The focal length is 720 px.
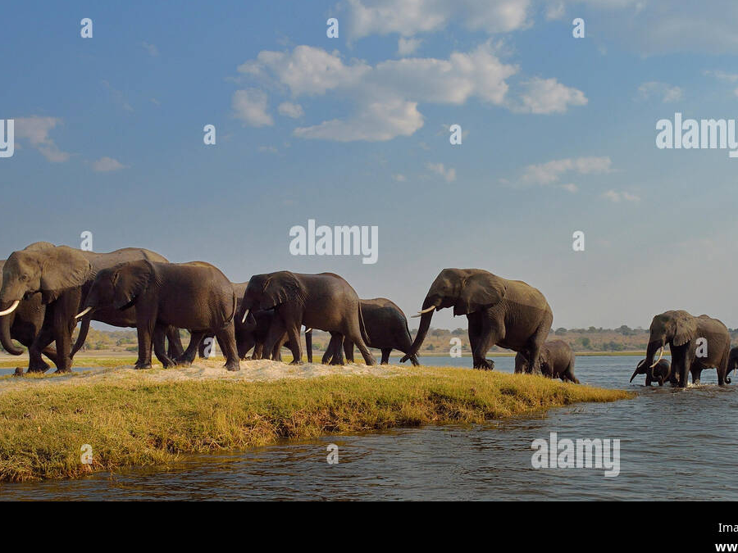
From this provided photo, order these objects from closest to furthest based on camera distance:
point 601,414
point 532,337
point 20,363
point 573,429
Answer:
point 573,429 < point 601,414 < point 532,337 < point 20,363

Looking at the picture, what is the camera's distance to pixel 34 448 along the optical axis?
10.6 m

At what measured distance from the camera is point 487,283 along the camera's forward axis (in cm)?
2440

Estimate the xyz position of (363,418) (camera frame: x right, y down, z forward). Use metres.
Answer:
(-0.12, 3.13, 15.90)

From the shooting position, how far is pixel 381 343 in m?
29.0

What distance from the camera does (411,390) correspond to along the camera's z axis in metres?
17.9

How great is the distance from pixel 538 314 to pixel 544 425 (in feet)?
30.3

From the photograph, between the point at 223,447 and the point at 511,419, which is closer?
the point at 223,447

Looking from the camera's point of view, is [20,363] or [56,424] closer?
[56,424]

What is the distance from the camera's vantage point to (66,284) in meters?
19.8

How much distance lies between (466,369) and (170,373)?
35.1 ft

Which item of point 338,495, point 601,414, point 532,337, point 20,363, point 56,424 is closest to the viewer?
point 338,495

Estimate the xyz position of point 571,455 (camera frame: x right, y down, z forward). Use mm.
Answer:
(3462, 3058, 12514)

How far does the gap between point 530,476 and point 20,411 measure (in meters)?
9.03

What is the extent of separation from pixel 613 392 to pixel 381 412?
12.1 m

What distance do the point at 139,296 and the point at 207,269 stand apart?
188 centimetres

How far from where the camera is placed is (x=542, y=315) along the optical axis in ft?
84.2

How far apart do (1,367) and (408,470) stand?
61.0 meters

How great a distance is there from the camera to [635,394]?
2664 cm

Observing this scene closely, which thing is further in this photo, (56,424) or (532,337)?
(532,337)

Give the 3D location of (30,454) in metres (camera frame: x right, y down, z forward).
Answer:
(-5.04, 2.65, 10.50)

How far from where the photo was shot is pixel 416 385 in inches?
729

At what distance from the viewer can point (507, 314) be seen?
24.8 meters
